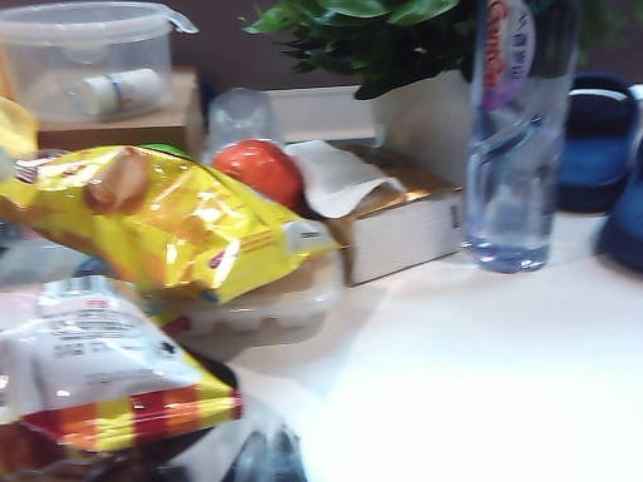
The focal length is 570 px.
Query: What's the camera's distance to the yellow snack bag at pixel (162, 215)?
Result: I'd estimate 32.5 cm.
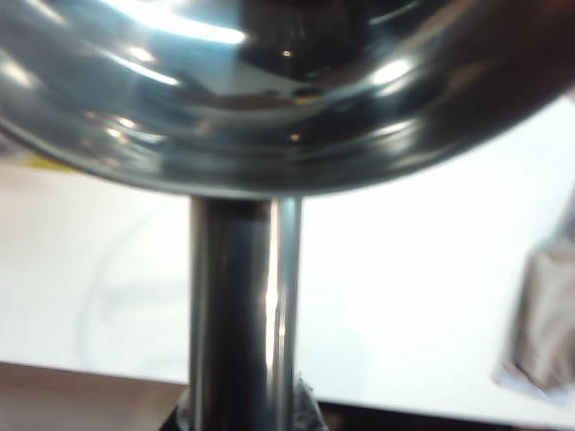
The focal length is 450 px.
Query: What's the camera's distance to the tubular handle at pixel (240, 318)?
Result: I'd estimate 7.3 cm.
